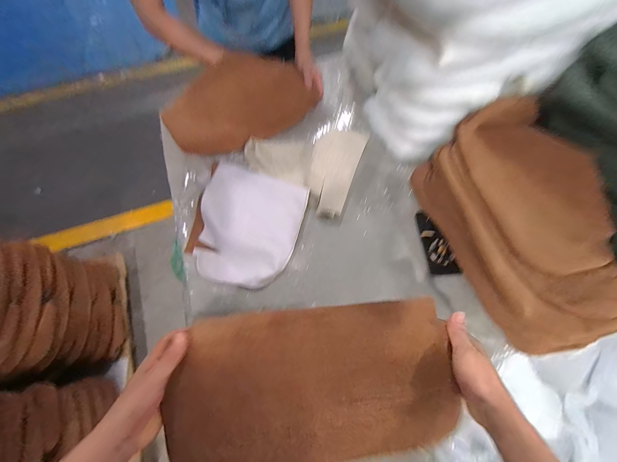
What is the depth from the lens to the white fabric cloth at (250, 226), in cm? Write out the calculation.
Edge pixels: (262, 173), (229, 284)
Physical size across the view: about 28.2 cm
Size in the image = sqrt((262 - 229)^2 + (284 - 173)^2) = 116 px
Focal length: about 270 px
Depth = focal length * physical size / size in the image = 270 * 28.2 / 116 = 65.6 cm
